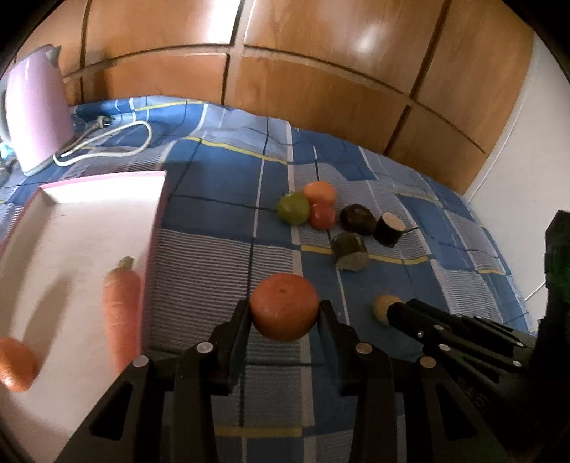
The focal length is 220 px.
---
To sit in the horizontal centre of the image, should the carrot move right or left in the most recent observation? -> Right
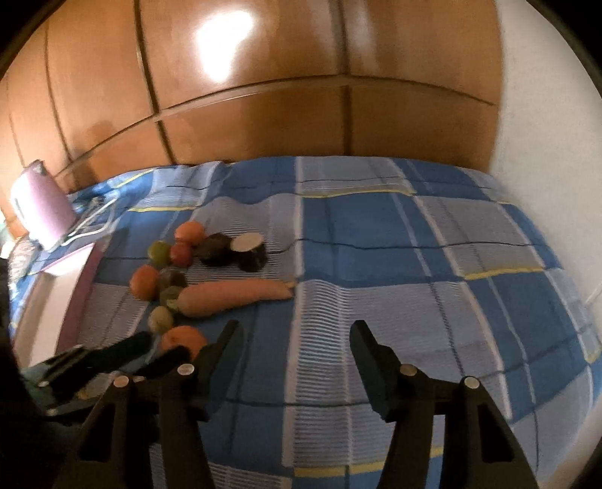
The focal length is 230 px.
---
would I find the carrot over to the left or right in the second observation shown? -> Left
